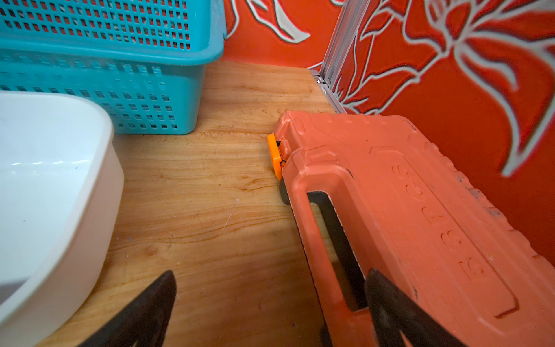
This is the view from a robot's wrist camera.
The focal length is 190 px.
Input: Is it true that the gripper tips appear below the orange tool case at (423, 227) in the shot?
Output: yes
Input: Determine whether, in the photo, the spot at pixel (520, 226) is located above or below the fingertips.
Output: above
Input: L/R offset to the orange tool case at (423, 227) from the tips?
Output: right by 11.9 centimeters
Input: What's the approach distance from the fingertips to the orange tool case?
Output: about 5.7 centimeters
